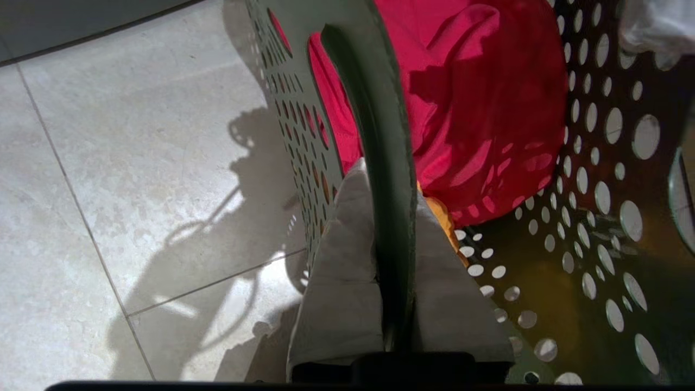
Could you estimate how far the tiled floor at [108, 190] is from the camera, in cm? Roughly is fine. 55 centimetres.
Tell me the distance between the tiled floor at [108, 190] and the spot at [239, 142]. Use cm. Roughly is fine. 21 centimetres.
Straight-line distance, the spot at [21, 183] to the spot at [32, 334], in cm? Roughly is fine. 23 centimetres.
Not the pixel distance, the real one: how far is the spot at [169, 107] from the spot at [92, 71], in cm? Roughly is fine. 12 centimetres.
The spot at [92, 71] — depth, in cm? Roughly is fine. 54 centimetres.
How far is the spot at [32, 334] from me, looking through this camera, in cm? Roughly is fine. 52 centimetres.
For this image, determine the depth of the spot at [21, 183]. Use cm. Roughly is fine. 52 centimetres.
